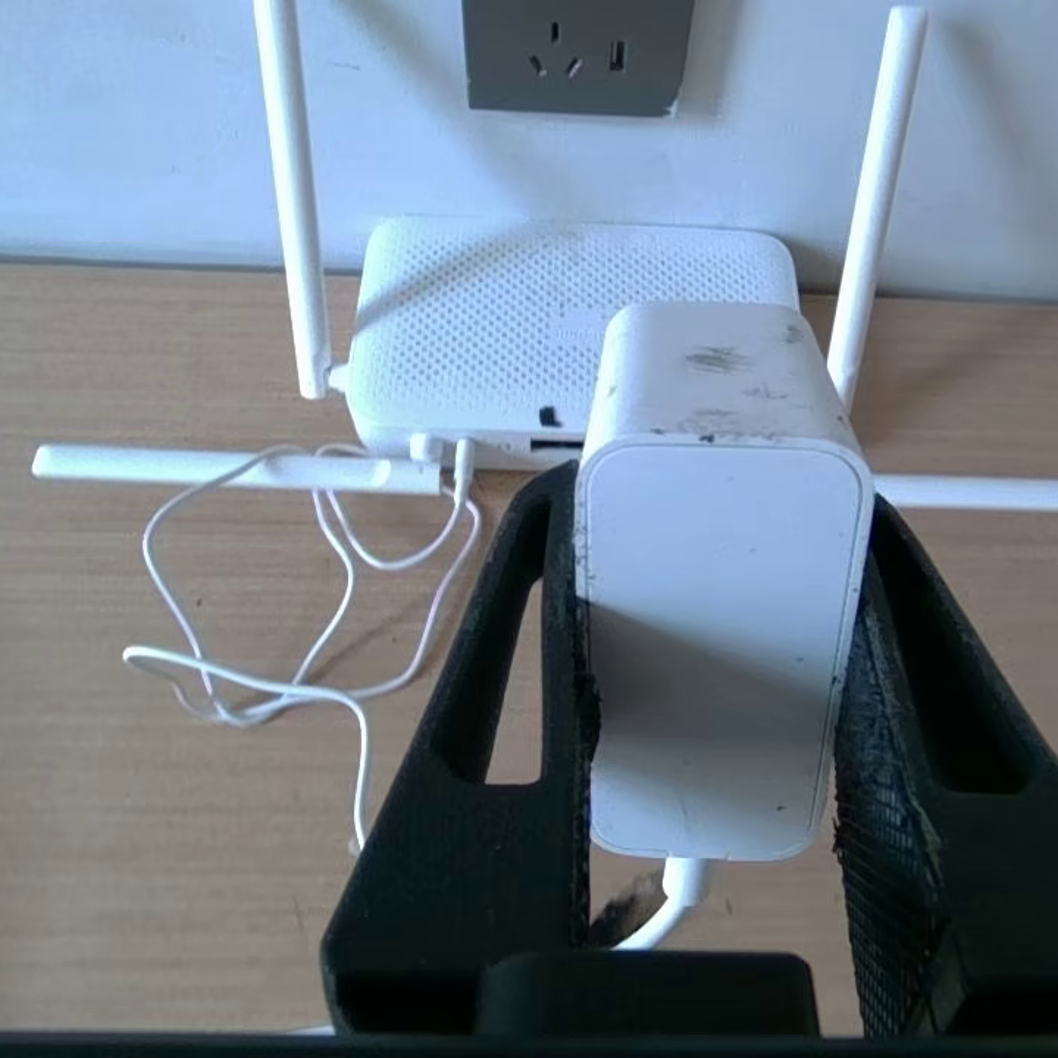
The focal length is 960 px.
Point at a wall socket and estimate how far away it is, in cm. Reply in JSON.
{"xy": [566, 56], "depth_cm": 35.1}
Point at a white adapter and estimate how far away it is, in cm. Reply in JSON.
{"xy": [723, 479], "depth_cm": 9.8}
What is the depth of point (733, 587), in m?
0.104
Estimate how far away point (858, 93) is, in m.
0.378
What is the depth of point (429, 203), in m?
0.433
